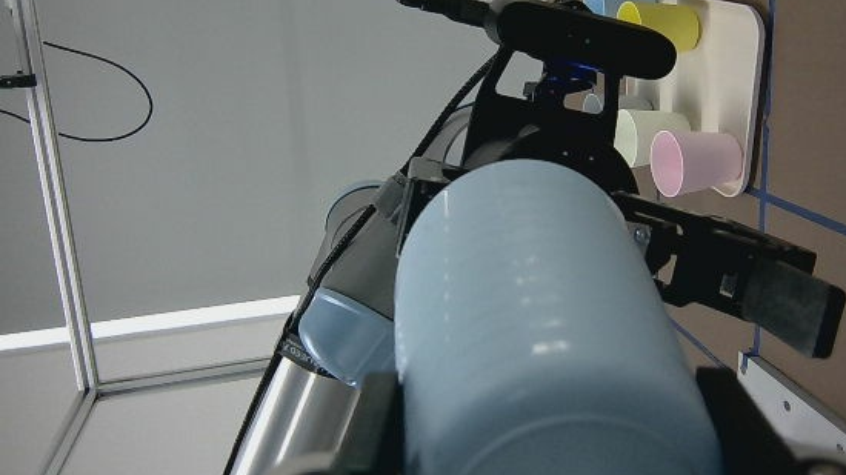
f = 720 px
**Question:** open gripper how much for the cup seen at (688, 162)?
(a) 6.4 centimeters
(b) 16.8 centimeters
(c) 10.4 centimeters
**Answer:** a

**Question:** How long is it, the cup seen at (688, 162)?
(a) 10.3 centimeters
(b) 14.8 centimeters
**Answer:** a

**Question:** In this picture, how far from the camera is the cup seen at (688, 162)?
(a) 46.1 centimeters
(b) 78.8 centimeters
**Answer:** b

